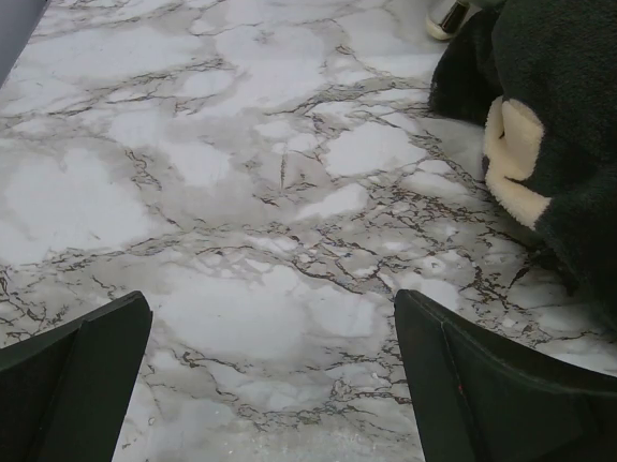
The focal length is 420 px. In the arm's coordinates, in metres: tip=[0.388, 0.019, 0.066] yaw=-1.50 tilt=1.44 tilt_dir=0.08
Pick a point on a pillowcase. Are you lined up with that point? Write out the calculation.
Pillowcase: pixel (577, 146)
Where the gripper would land if lowered straight down: (284, 348)
Offset right in the image ~ 0.126 m
Offset up in the image ~ 0.060 m
Image right, in the arm's axes = (cos(yaw), sin(yaw)) = (cos(-1.50), sin(-1.50)) = (0.071, -0.997)
Image up, in the arm's axes = (-sin(yaw), cos(yaw)) = (0.997, 0.071)
Move = offset right * image right + offset up * image up = 0.126 * (0.071, -0.997) + 0.060 * (0.997, 0.071) = (0.069, -0.121) m
New position = tip + move = (0.388, 0.019) + (0.069, -0.121) = (0.457, -0.102) m
Length of the move = sqrt(0.069**2 + (-0.121)**2) = 0.139 m
Lined up (within 0.02 m)? 0.139 >= 0.02, so no
